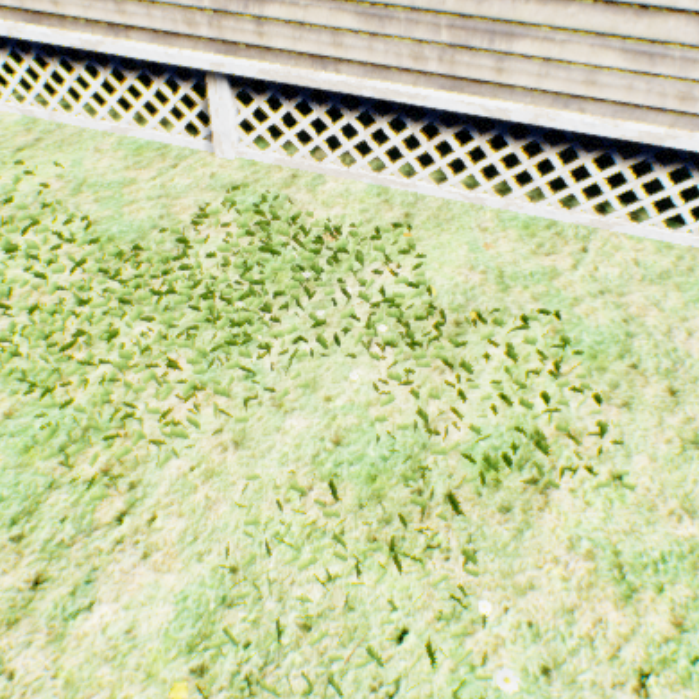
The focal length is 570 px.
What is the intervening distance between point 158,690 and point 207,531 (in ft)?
2.43

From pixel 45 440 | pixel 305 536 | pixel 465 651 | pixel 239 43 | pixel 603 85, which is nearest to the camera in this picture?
pixel 465 651

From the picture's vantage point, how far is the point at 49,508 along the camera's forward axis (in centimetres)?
333

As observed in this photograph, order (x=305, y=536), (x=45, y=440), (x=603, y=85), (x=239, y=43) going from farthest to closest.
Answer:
(x=239, y=43), (x=603, y=85), (x=45, y=440), (x=305, y=536)

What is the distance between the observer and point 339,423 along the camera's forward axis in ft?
12.5

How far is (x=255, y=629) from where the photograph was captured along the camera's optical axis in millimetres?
3027

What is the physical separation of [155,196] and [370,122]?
2.65m

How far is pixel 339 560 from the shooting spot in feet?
10.7

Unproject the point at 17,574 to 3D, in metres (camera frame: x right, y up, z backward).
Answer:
(-1.74, -1.15, -3.10)

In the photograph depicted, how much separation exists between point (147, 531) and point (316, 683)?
46.1 inches

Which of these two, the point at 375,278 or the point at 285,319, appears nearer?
the point at 285,319

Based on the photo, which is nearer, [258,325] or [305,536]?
[305,536]

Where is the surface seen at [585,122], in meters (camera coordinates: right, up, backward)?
(1.87, 1.82, -4.45)

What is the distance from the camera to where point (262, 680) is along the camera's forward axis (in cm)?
283

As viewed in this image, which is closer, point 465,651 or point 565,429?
point 465,651

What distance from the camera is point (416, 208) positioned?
17.6 feet

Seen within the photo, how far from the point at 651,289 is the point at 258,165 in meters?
3.79

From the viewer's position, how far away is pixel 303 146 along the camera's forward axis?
235 inches

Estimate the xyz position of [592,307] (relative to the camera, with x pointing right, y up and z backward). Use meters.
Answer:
(1.93, 0.36, -4.64)

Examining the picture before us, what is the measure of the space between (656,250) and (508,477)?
9.43 ft

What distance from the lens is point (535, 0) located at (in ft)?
13.0

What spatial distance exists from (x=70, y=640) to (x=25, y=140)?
5029 millimetres

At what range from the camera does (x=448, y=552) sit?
3337 mm
